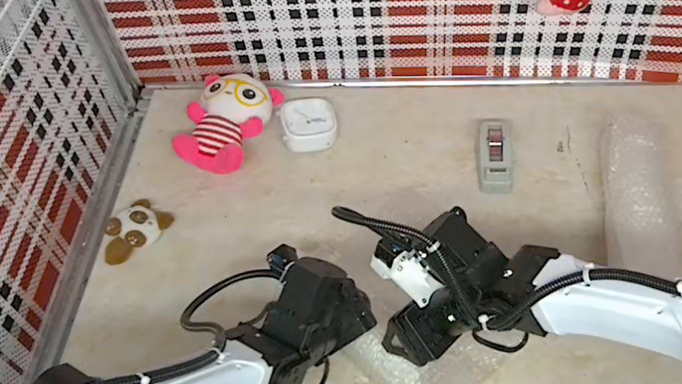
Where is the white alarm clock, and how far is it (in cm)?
(309, 124), 114.2 cm
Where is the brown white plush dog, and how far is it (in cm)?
(138, 224), 101.4 cm
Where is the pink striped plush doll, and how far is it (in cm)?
(232, 109), 111.8 cm
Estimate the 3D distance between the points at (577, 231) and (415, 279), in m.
0.348
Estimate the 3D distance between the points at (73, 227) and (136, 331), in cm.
27.1
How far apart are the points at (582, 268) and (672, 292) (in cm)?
9.7
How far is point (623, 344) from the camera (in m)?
0.580
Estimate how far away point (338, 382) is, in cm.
88.3
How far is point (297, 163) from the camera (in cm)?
111.9
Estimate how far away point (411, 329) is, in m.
0.771
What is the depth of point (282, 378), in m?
0.656
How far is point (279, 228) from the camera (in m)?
1.048
